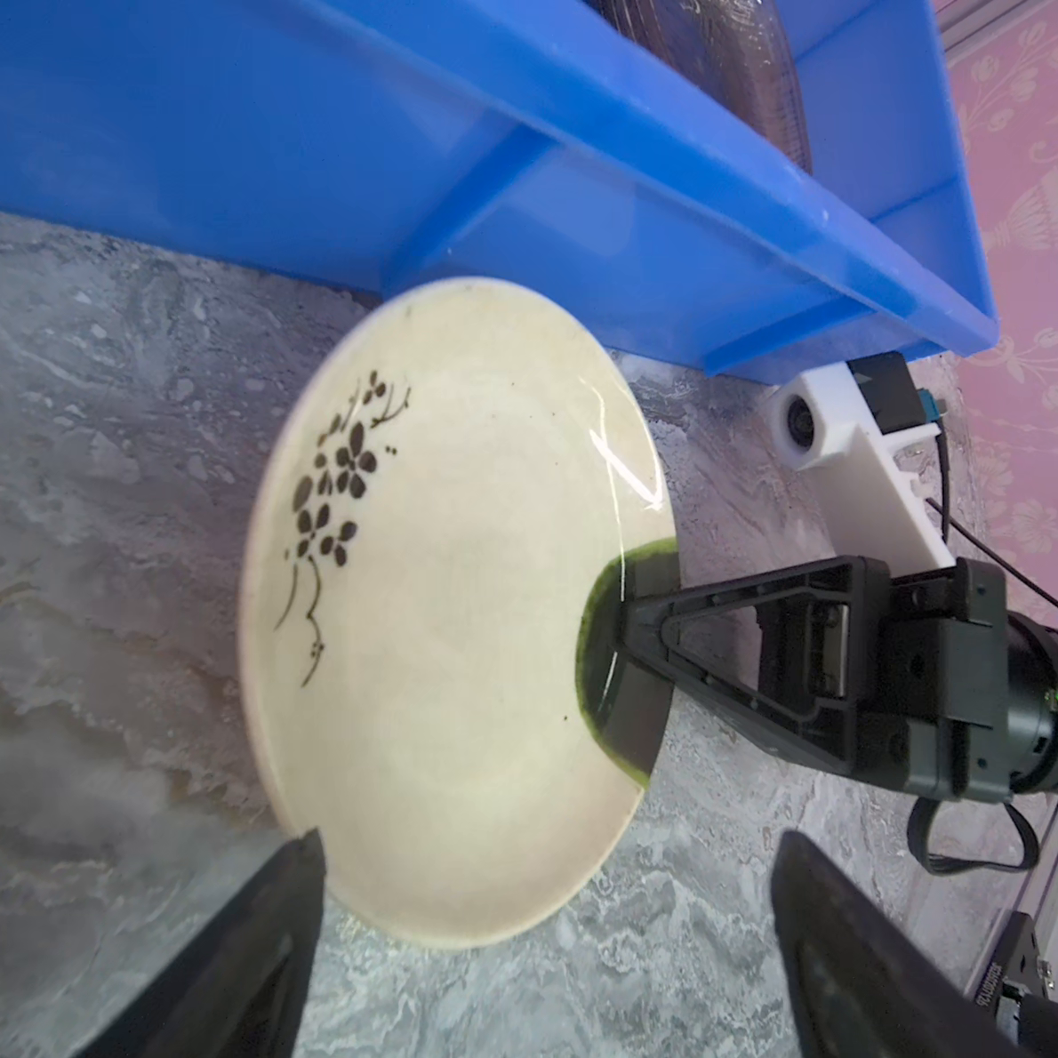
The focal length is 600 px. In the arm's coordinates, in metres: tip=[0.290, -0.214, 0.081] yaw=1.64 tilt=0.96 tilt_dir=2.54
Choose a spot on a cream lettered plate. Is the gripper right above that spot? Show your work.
Cream lettered plate: pixel (462, 516)
Spot straight below the gripper: (398, 819)
Gap right in the picture: about 0.020 m
Gap up in the picture: about 0.066 m
Picture right, in the arm's axes = (cos(yaw), sin(yaw)) = (cos(1.64), sin(1.64)) = (-0.069, 0.998)
Picture up, in the arm's axes = (-sin(yaw), cos(yaw)) = (-0.998, -0.069)
Move = gap right * picture right + gap up * picture up = 0.020 * (-0.069, 0.998) + 0.066 * (-0.998, -0.069) = (-0.067, 0.015) m
Goal = tip + move = (0.290, -0.214) + (-0.067, 0.015) = (0.223, -0.199) m
Length of the move = sqrt((-0.067)^2 + 0.015^2) = 0.069 m
Lined up (within 0.02 m)? 0.069 >= 0.02, so no
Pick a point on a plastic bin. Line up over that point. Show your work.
Plastic bin: pixel (380, 146)
Spot straight below the gripper: (398, 819)
Gap right in the picture: about -0.029 m
Gap up in the picture: about 0.115 m
Picture right, in the arm's axes = (cos(yaw), sin(yaw)) = (cos(1.64), sin(1.64)) = (-0.069, 0.998)
Picture up, in the arm's axes = (-sin(yaw), cos(yaw)) = (-0.998, -0.069)
Move = gap right * picture right + gap up * picture up = -0.029 * (-0.069, 0.998) + 0.115 * (-0.998, -0.069) = (-0.113, -0.037) m
Goal = tip + move = (0.290, -0.214) + (-0.113, -0.037) = (0.177, -0.251) m
Length of the move = sqrt((-0.113)^2 + (-0.037)^2) = 0.119 m
Lined up before the move (within 0.02 m)? 0.119 >= 0.02, so no
